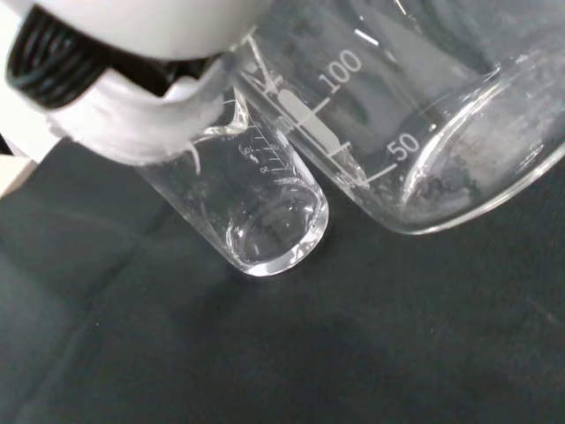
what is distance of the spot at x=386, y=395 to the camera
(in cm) 21.2 cm
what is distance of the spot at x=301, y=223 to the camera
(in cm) 28.2 cm
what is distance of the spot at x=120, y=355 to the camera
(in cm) 30.1 cm
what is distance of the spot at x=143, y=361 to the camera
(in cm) 28.9 cm
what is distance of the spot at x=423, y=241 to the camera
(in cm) 25.0 cm
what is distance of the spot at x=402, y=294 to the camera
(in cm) 23.8 cm
